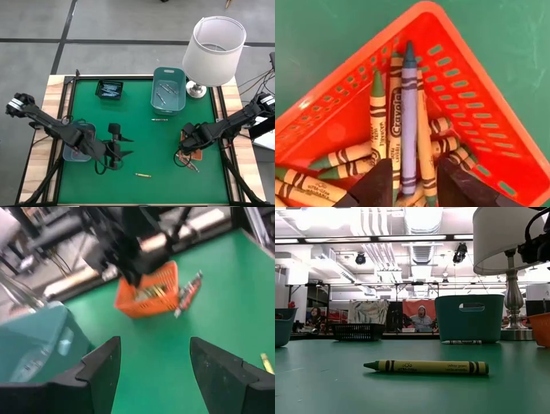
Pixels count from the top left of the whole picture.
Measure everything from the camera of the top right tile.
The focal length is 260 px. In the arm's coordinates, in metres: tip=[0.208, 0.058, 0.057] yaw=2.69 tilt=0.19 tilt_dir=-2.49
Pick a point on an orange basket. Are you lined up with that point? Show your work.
Orange basket: at (350, 120)
Spot straight below the gripper: (407, 147)
Error right in the picture ≈ -0.034 m
Error up in the picture ≈ 0.012 m
Picture right, in the arm's axes = (cos(yaw), sin(yaw)) = (cos(2.69), sin(2.69)) = (-0.900, 0.436)
Picture up, in the arm's axes = (-sin(yaw), cos(yaw)) = (-0.436, -0.900)
Move = error right · picture right + error up · picture up = -0.034 · (-0.900, 0.436) + 0.012 · (-0.436, -0.900) = (0.025, -0.026) m
Goal = tip + move = (0.208, 0.058) + (0.025, -0.026) = (0.233, 0.032) m
Distance to move = √(0.025² + (-0.026)²) = 0.036 m
Lined up (within 0.02 m)? 0.036 ≥ 0.02, so no
